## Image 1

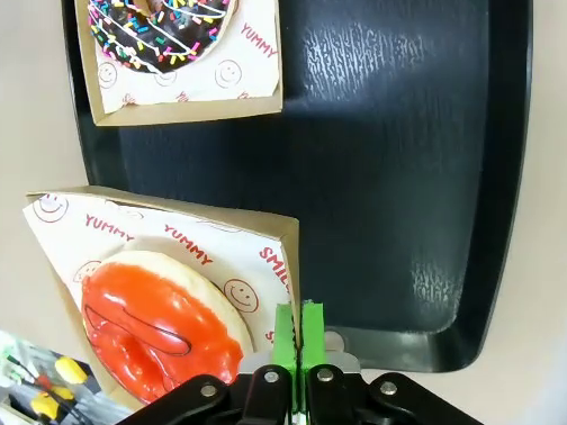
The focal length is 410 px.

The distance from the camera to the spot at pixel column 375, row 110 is 230 mm.
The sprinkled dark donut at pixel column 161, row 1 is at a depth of 206 mm.
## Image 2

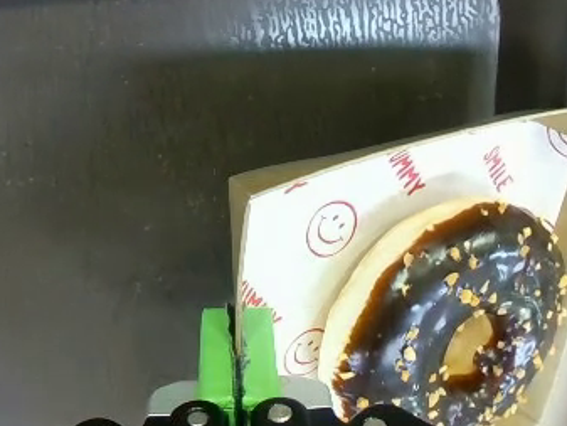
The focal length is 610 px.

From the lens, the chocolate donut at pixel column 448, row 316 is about 163 mm away.
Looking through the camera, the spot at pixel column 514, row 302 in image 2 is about 170 mm away.
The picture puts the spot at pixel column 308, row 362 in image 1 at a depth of 111 mm.
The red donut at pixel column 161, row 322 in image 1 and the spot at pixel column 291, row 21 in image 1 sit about 177 mm from each other.
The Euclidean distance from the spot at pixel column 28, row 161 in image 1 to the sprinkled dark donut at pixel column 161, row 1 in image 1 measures 214 mm.
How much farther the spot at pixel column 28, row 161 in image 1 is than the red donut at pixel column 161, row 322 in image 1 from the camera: 174 mm.
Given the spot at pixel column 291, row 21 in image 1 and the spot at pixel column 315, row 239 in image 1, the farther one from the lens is the spot at pixel column 315, row 239 in image 1.
